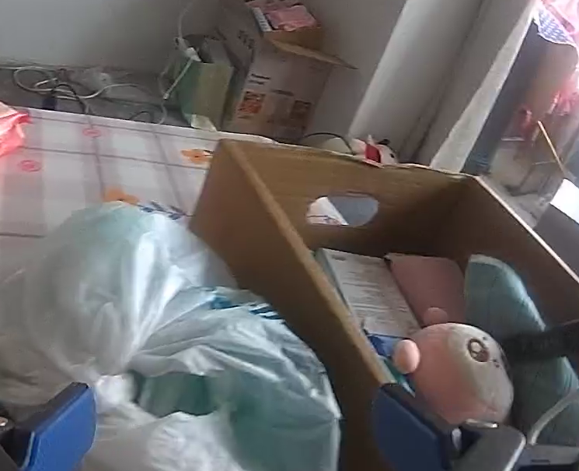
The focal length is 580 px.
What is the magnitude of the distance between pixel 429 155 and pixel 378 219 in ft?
4.509

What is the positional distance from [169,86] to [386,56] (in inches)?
28.05

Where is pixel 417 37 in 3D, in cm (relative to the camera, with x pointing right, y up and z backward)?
(39.8, 59.9, -166.6)

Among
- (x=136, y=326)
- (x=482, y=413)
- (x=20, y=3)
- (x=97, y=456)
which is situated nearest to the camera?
(x=97, y=456)

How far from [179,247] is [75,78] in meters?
1.637

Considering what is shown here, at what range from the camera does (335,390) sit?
286mm

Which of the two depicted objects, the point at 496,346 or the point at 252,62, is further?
the point at 252,62

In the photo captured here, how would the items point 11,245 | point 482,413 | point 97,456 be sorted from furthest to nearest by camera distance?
point 11,245
point 482,413
point 97,456

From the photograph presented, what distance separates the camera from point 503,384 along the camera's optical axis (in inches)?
14.77

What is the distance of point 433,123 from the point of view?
1831mm

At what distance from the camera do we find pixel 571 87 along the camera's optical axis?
8.016 ft

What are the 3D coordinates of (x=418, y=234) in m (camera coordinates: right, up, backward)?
(0.130, 0.001, -0.575)

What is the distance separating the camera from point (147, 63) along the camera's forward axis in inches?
77.56

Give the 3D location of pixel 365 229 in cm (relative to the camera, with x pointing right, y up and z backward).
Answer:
(7.1, 0.6, -53.9)

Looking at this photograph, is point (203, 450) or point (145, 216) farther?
point (145, 216)

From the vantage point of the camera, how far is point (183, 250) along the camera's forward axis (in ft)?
1.024

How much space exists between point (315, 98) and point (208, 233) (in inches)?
62.31

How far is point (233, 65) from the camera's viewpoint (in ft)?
6.105

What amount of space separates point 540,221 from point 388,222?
927 mm

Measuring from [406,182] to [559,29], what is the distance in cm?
180.9

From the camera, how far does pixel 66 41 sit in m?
1.807

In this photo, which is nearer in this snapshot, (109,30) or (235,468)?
(235,468)

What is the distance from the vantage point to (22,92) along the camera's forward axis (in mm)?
1514
